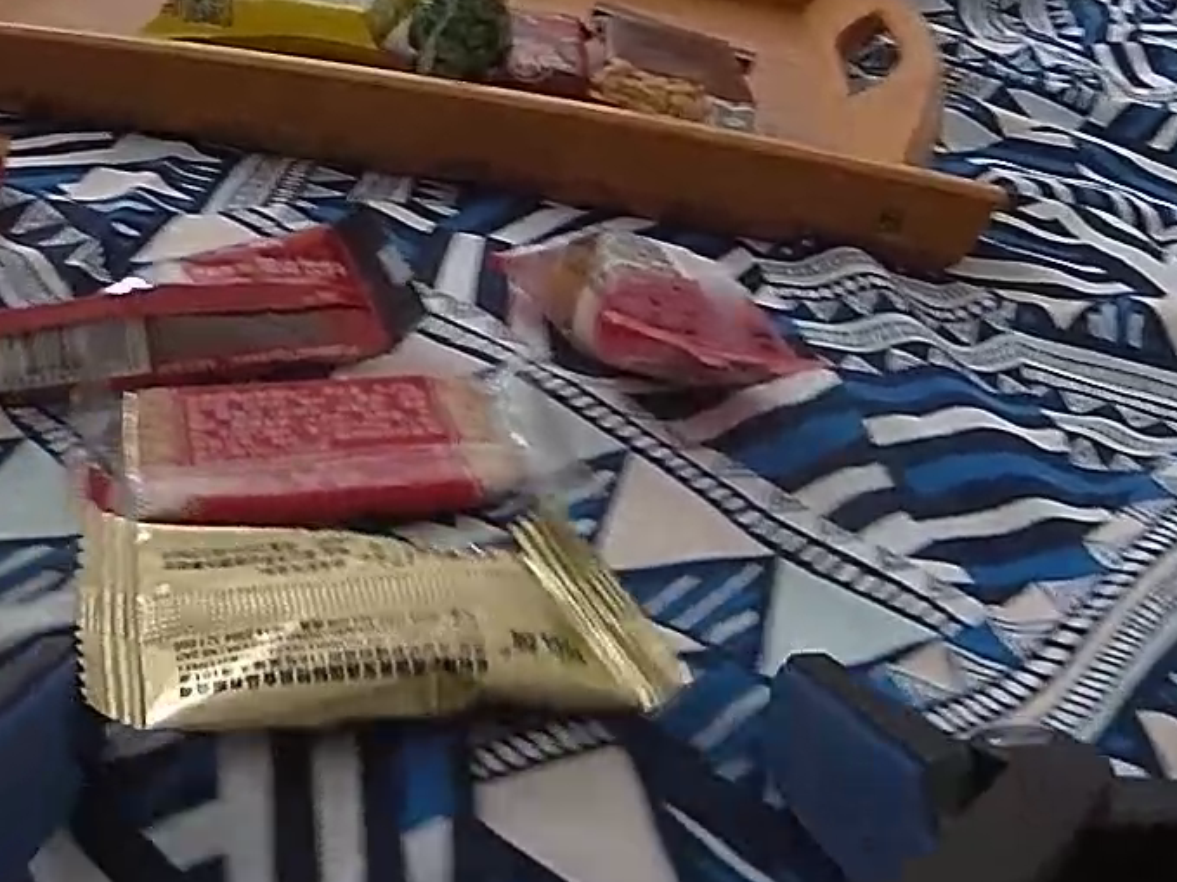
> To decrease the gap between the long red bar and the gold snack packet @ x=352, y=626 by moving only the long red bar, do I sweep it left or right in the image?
right
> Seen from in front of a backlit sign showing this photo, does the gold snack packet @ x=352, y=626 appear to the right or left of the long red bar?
right
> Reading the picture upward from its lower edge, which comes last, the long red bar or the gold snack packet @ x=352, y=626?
the long red bar
